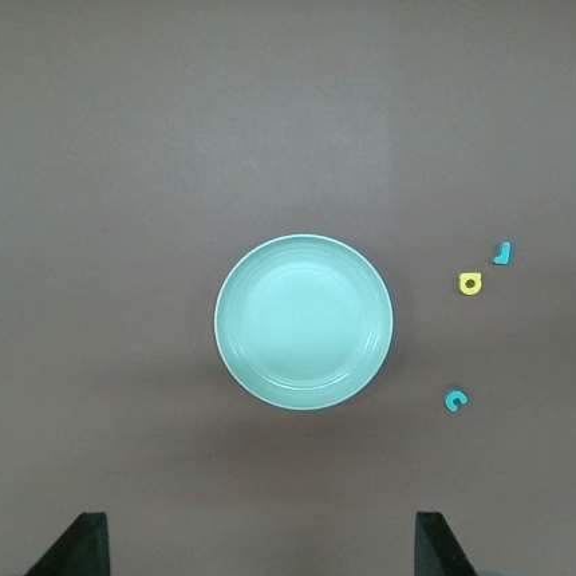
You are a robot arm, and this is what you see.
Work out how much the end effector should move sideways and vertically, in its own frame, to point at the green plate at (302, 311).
Right: 0.016 metres, up: 0.042 metres
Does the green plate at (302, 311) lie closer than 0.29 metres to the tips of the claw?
No
